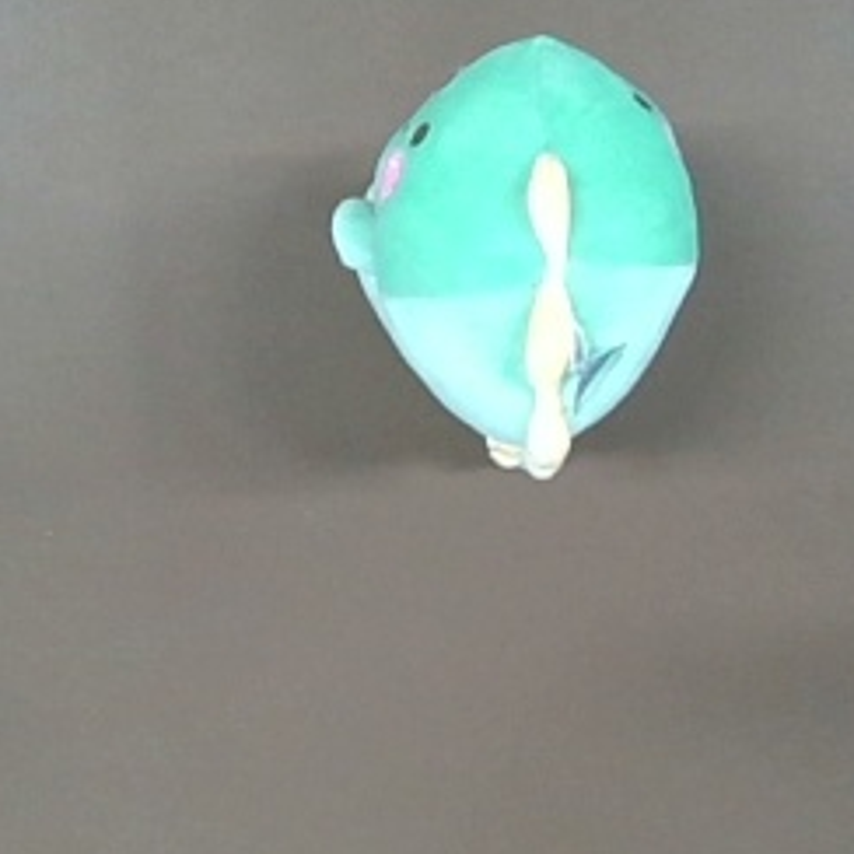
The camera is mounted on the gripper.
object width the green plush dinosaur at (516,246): 10.9 cm
